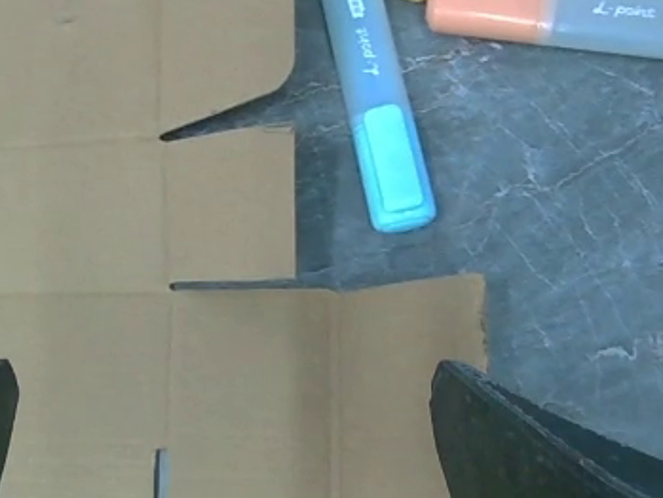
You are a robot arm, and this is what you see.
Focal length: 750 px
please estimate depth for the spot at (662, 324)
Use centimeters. Its depth is about 27.4 cm.
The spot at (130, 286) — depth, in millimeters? I'd estimate 283 mm.
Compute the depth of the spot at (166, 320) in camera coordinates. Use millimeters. It's about 279 mm away.
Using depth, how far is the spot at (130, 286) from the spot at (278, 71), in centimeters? Close to 10.2 cm.
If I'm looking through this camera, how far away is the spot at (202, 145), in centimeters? Close to 29.3 cm.
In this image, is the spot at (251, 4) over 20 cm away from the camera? yes
